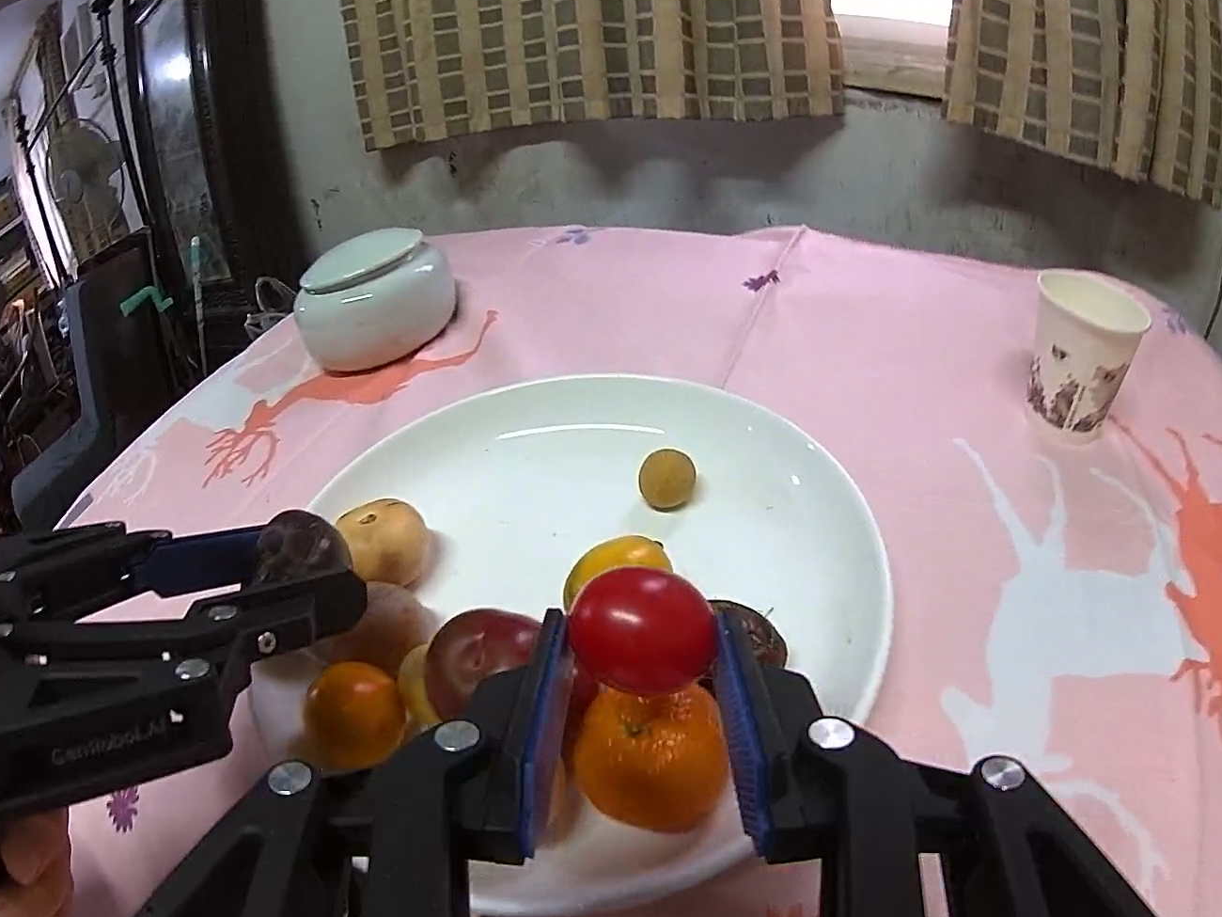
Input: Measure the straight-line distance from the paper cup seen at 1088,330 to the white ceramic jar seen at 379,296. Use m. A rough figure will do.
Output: 0.45 meters.
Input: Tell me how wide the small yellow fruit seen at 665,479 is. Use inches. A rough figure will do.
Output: 1 inch.
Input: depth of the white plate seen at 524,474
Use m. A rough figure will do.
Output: 0.29 meters.
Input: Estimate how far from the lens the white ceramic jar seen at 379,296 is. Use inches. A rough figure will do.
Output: 15 inches.
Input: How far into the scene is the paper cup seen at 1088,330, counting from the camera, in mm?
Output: 222 millimeters.
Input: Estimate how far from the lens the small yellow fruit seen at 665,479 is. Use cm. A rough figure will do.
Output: 26 centimeters.
